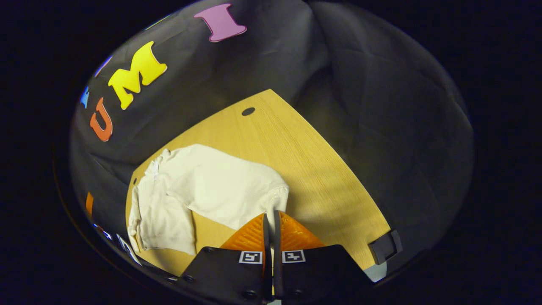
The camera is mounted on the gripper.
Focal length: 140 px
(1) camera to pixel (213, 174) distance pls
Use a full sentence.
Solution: The camera sees pixel (213, 174) at a depth of 0.331 m.
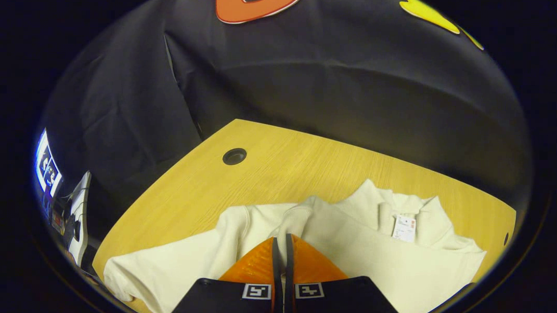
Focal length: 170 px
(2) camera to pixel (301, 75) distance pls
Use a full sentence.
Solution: The camera sees pixel (301, 75) at a depth of 0.314 m.
